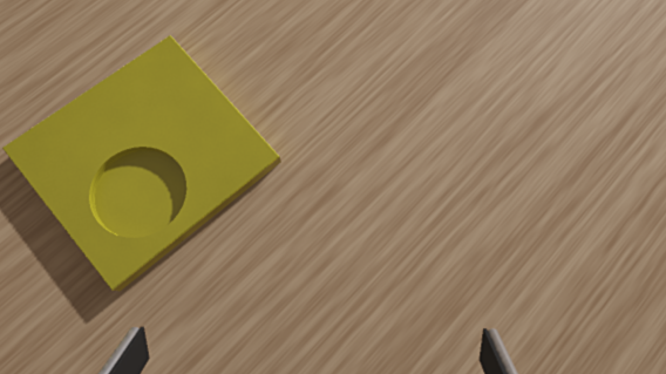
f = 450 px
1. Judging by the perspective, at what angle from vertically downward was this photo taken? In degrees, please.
15
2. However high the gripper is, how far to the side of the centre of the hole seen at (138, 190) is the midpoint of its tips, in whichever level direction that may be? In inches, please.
4.1
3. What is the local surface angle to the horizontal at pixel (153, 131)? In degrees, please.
0
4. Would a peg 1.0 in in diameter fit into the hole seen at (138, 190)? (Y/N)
Y.
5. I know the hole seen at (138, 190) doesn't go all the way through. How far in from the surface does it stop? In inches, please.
0.2
